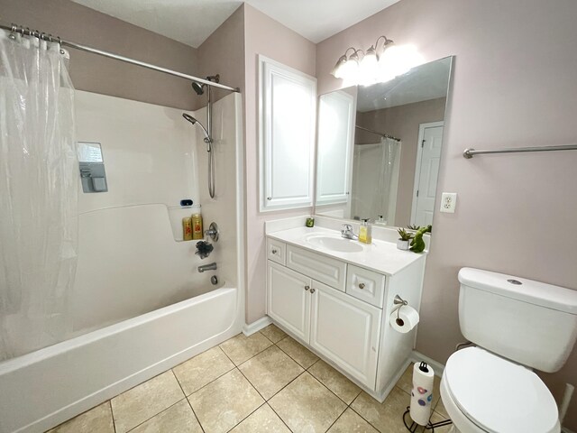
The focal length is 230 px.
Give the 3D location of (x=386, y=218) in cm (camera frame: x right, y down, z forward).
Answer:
(70, 2, 165)

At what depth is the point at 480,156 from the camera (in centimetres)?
122

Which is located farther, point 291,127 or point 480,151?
point 291,127

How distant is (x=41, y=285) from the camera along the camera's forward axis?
3.69 ft

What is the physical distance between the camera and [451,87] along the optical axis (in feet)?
4.25

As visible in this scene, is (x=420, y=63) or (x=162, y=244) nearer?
(x=420, y=63)

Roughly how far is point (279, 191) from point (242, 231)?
0.42 m

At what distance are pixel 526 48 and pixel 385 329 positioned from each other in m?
1.50

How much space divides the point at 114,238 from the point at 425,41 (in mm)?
2476

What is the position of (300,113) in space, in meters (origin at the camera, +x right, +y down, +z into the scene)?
(0.10, -0.84, 1.87)

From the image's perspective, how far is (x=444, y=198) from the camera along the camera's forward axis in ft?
4.44

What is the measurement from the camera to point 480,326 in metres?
1.16

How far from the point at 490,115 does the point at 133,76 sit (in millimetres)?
2429

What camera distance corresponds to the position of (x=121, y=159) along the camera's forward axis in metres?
1.77

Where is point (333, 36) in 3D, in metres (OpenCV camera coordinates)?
(0.35, -1.41, 1.81)

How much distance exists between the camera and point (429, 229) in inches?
56.5

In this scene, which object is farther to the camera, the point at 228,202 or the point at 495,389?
the point at 228,202

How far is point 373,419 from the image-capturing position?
1.21m

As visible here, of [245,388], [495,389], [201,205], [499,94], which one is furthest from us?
[201,205]

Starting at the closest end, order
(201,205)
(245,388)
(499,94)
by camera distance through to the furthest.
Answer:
(499,94) → (245,388) → (201,205)

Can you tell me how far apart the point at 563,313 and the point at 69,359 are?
2.26 meters

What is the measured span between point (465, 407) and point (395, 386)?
27.6 inches

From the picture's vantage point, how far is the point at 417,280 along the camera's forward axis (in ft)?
4.73
